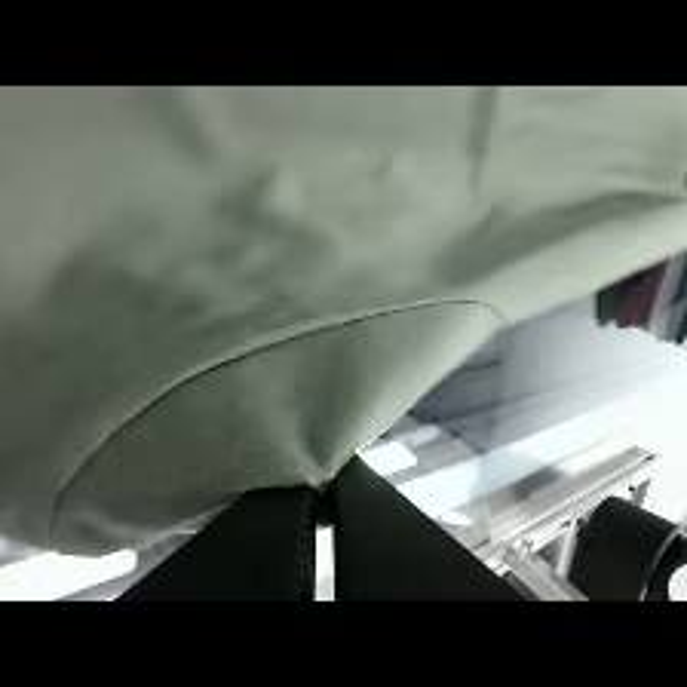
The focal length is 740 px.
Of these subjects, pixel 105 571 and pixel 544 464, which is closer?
pixel 105 571

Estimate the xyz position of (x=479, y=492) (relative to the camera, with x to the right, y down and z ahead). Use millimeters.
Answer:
(124, 106, 570)

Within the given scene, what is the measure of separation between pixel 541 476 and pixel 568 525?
3.14 inches

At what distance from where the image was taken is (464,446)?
54.2 centimetres

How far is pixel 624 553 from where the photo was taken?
0.697 meters

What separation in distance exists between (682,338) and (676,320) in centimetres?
2.2

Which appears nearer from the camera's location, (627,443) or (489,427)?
(489,427)

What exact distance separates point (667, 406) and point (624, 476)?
11.9cm

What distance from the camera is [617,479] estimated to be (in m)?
0.774

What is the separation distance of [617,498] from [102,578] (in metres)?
0.581

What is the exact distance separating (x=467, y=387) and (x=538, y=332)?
0.290 feet

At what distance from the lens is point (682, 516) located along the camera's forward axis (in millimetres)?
1080

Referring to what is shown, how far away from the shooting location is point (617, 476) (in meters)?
0.778

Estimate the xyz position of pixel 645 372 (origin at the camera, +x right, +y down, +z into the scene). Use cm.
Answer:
(34.2, 1.8, 77.4)

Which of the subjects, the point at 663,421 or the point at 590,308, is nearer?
the point at 590,308

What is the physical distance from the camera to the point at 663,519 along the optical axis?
719mm

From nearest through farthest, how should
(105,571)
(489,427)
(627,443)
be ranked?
(105,571)
(489,427)
(627,443)

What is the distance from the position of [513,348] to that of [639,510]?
298 mm

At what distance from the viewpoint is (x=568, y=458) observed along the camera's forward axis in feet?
2.256

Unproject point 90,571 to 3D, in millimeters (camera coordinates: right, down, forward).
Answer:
(-102, 97, 328)

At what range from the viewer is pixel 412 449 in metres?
0.494

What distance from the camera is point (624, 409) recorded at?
0.744 meters

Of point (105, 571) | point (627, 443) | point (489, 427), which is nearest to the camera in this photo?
point (105, 571)
